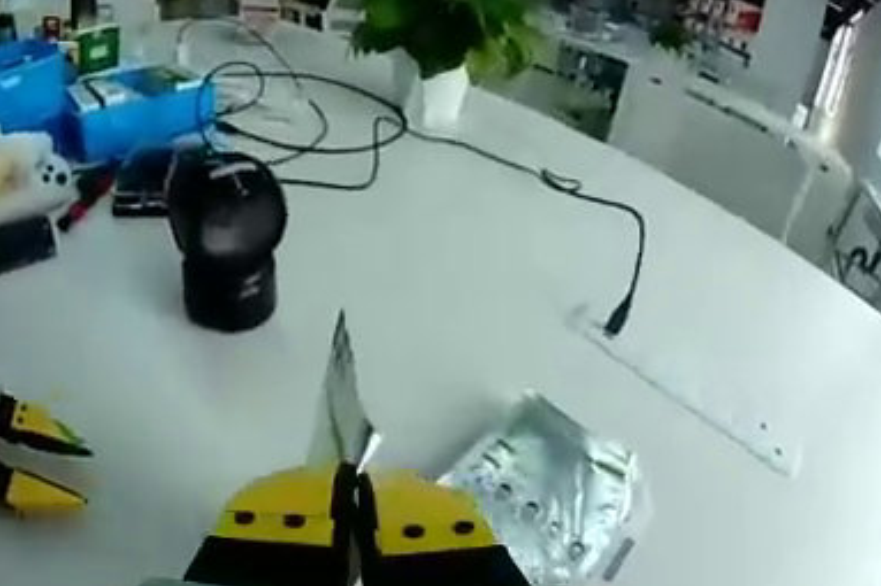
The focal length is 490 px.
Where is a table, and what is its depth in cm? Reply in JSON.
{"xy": [484, 263], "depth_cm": 51.7}
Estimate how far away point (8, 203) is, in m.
0.434
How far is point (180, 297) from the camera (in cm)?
40.7
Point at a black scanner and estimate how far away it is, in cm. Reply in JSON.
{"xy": [226, 233], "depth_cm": 34.6}
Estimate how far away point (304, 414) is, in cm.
32.6
